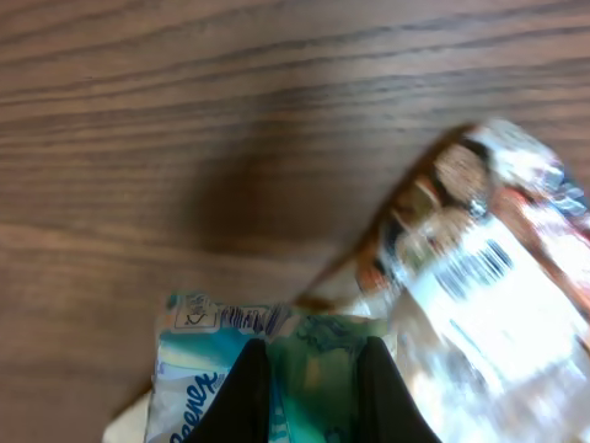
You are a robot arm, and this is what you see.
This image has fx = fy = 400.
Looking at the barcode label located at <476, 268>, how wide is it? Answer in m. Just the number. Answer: 0.014
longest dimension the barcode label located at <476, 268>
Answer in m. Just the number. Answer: 0.024
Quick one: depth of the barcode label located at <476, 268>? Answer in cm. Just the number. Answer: 13.6
